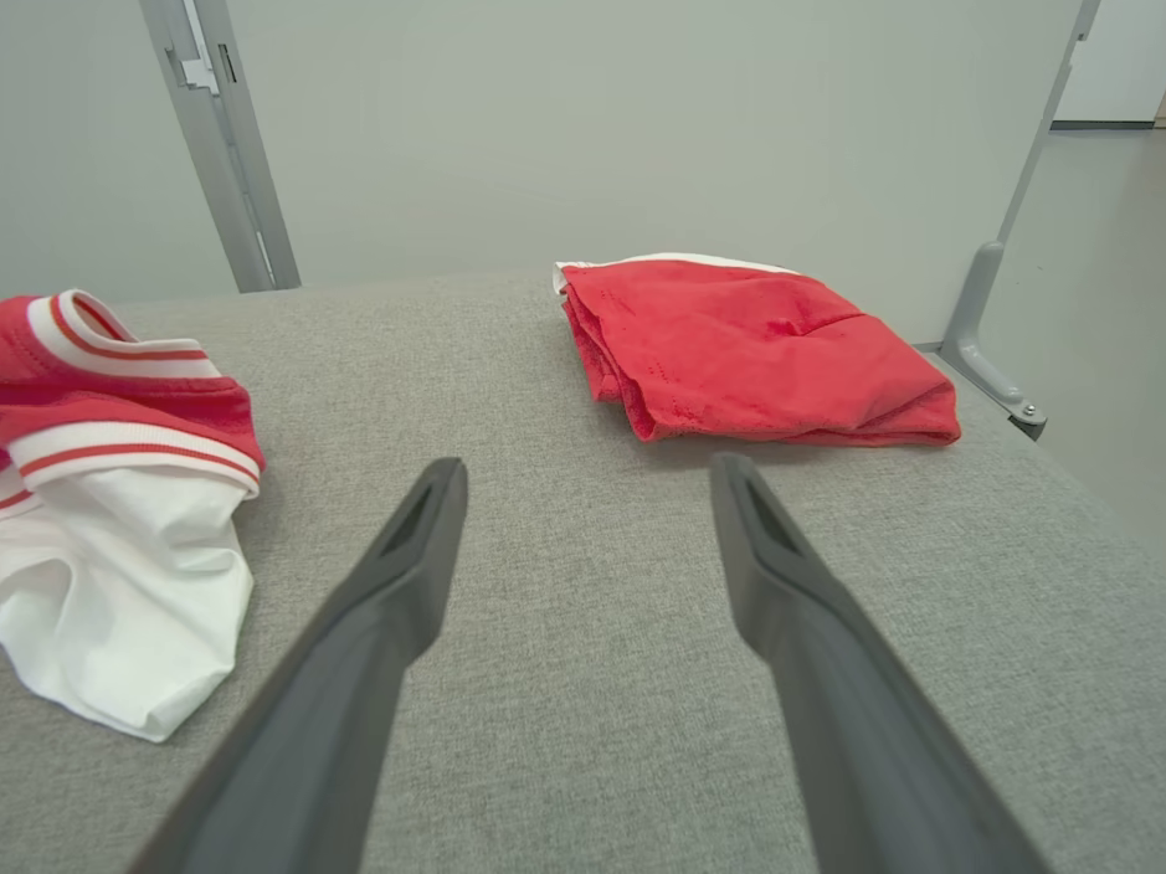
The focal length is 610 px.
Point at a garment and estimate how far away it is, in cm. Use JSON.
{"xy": [16, 441], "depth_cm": 18.9}
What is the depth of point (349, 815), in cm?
6.5
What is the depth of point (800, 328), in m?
0.330
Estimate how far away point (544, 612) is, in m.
0.212
